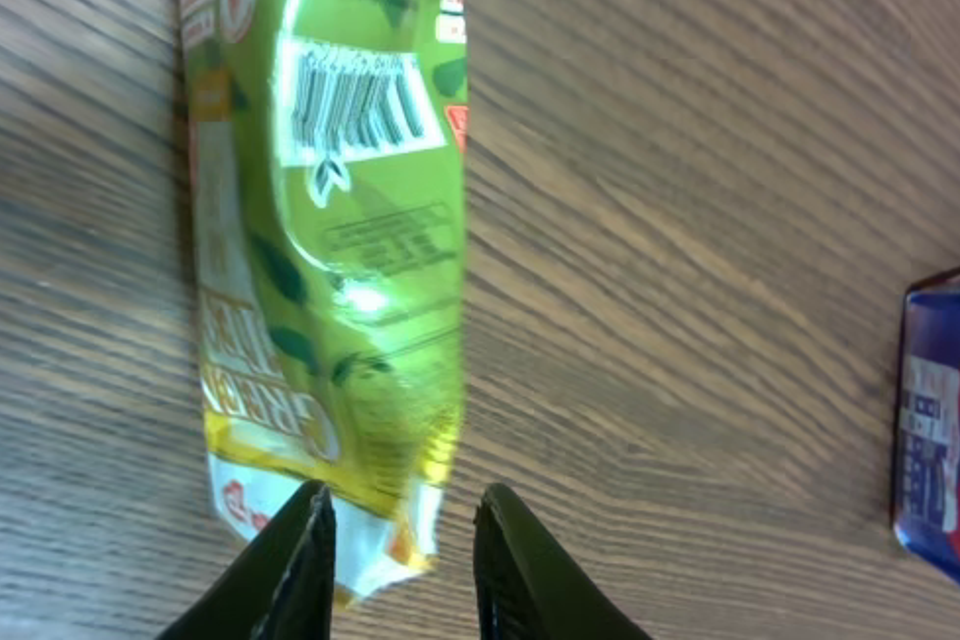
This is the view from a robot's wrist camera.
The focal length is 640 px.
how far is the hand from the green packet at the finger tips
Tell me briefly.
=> About 3.0 inches.
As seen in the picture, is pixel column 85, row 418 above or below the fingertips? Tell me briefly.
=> In the picture, pixel column 85, row 418 is above the fingertips.
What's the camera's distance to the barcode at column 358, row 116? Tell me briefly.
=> 3.9 inches.
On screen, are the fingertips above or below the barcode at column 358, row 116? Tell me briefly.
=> The fingertips appear below the barcode at column 358, row 116 in the photo.
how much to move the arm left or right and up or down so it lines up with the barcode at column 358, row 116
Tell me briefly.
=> The move is 0.3 inches to the left and 2.1 inches up.
